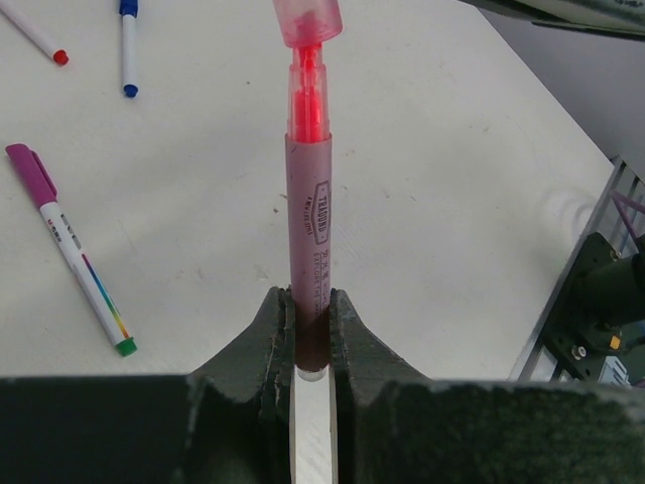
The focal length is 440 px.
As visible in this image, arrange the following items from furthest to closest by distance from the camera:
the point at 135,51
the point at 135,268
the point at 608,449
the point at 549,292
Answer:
the point at 549,292
the point at 135,51
the point at 135,268
the point at 608,449

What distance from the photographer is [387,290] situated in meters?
0.350

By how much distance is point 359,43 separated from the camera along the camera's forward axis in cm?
46.4

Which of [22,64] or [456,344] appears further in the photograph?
[456,344]

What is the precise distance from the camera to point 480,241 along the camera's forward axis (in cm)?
42.7

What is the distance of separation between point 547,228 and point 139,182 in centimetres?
42.6

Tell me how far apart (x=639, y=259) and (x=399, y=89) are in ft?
0.944

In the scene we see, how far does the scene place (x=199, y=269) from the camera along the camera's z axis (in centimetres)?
28.5

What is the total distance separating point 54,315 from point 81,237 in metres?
0.049

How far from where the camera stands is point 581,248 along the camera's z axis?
50.5 centimetres

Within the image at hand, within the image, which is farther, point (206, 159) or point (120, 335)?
point (206, 159)

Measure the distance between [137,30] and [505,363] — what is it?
409 mm

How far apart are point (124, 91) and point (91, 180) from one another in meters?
0.077

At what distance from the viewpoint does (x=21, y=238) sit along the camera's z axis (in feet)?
0.804

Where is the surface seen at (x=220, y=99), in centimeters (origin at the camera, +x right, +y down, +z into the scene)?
(-8.2, -11.4, 35.0)

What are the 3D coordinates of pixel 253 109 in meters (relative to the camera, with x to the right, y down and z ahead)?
(-0.057, -0.109, 0.361)

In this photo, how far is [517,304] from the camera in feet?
1.366

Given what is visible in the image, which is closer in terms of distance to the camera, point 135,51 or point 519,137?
point 135,51

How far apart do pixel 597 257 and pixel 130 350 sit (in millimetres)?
498

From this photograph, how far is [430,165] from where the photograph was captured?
43.7cm

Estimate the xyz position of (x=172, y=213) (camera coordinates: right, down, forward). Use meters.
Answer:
(-0.100, -0.019, 0.293)

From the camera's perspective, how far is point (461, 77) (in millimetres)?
531

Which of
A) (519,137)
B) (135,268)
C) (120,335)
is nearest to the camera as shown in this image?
(120,335)
